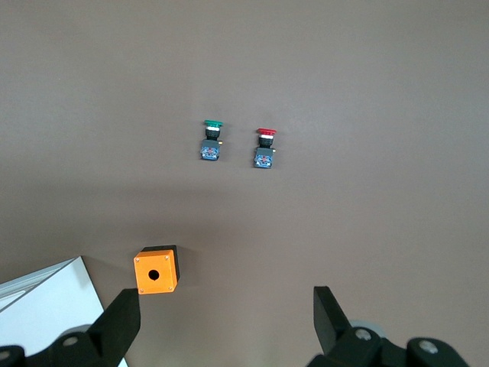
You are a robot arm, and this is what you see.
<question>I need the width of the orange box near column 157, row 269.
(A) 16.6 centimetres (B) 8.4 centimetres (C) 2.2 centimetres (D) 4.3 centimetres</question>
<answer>B</answer>
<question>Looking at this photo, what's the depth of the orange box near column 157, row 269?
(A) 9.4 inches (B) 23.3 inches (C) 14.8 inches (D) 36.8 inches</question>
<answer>B</answer>
